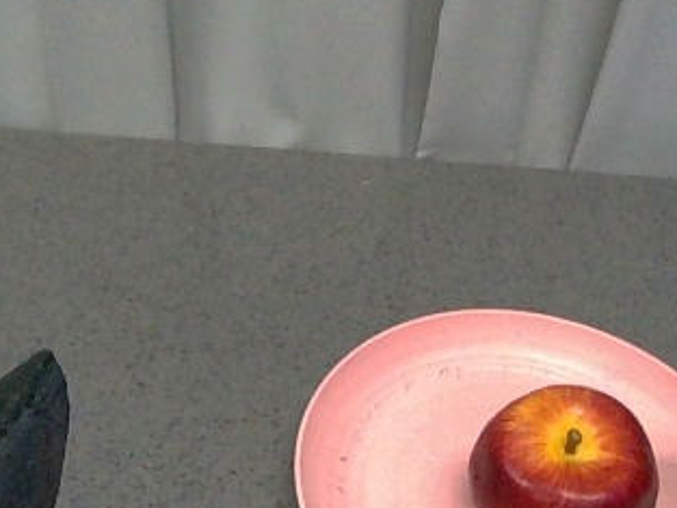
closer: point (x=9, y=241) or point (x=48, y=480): Point (x=48, y=480)
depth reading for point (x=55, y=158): 69.8 cm
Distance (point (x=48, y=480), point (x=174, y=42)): 62.7 cm
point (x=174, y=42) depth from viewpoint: 68.2 cm
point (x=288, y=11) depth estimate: 65.5 cm
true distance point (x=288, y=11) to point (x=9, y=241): 26.6 cm
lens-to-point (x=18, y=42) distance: 68.6 cm
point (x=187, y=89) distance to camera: 70.4 cm
